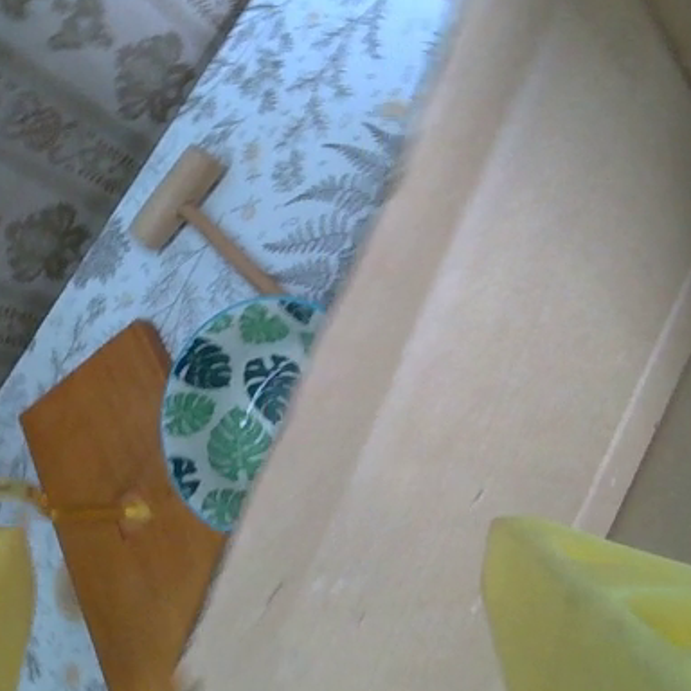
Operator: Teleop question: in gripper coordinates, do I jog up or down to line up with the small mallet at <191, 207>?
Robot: down
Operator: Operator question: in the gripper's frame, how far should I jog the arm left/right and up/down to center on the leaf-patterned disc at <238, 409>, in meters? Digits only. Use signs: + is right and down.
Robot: (-0.007, 0.161)
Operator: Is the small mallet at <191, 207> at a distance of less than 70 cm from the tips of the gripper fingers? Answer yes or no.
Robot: yes
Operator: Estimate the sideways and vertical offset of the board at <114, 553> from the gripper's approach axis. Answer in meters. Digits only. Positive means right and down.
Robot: (-0.082, 0.250)
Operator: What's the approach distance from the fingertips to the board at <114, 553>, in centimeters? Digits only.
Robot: 24.5
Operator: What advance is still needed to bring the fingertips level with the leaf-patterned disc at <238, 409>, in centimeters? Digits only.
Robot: 26.8
